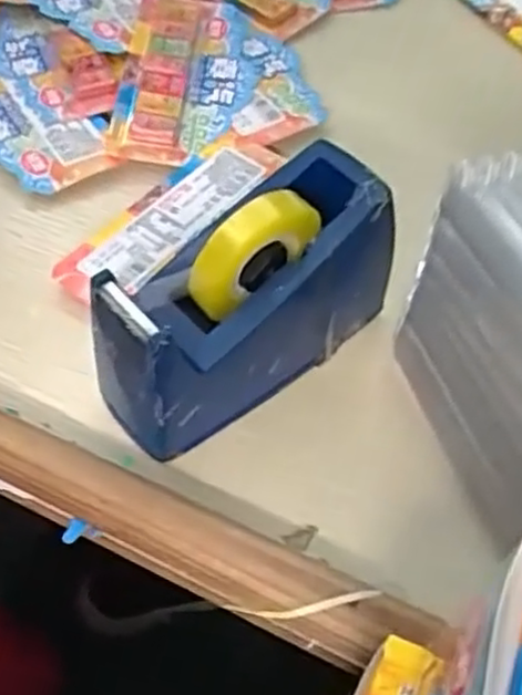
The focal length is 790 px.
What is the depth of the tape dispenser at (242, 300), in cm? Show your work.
Opposite edges: (98, 389), (394, 209)
Real size ~ 14.6 cm
Size in the image = sqrt((394 - 98)**2 + (389 - 209)**2) = 346 px
Depth = focal length * real size / size in the image = 790 * 14.6 / 346 = 33.3 cm
